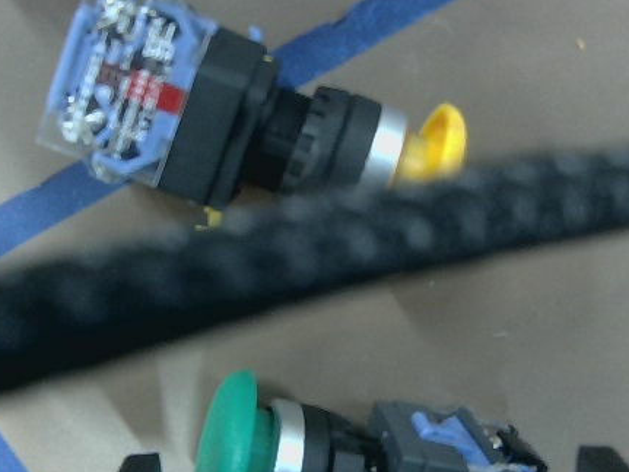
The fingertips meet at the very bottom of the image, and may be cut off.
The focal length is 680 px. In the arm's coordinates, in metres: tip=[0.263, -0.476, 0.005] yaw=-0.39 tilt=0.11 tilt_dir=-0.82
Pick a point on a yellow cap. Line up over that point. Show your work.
Yellow cap: pixel (434, 154)
Where the gripper would land: (363, 466)
Error right in the picture ≈ 0.012 m
Error up in the picture ≈ 0.074 m
Picture right, in the arm's axes = (cos(yaw), sin(yaw)) = (cos(-0.39), sin(-0.39)) = (0.925, -0.380)
Picture up, in the arm's axes = (-sin(yaw), cos(yaw)) = (0.380, 0.925)
Move = error right × picture right + error up × picture up = 0.012 × (0.925, -0.380) + 0.074 × (0.380, 0.925) = (0.039, 0.064) m
Target = tip + move = (0.263, -0.476) + (0.039, 0.064) = (0.302, -0.412) m
Distance to move = √(0.039² + 0.064²) = 0.075 m
Already lined up (within 0.02 m)? 0.075 ≥ 0.02, so no
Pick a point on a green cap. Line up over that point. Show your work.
Green cap: pixel (237, 450)
Where the gripper would land: (363, 466)
Error right in the picture ≈ -0.028 m
Error up in the picture ≈ 0.016 m
Picture right, in the arm's axes = (cos(yaw), sin(yaw)) = (cos(-0.39), sin(-0.39)) = (0.925, -0.380)
Picture up, in the arm's axes = (-sin(yaw), cos(yaw)) = (0.380, 0.925)
Move = error right × picture right + error up × picture up = -0.028 × (0.925, -0.380) + 0.016 × (0.380, 0.925) = (-0.020, 0.025) m
Target = tip + move = (0.263, -0.476) + (-0.020, 0.025) = (0.243, -0.451) m
Distance to move = √((-0.020)² + 0.025²) = 0.032 m
Already lined up (within 0.02 m)? 0.032 ≥ 0.02, so no
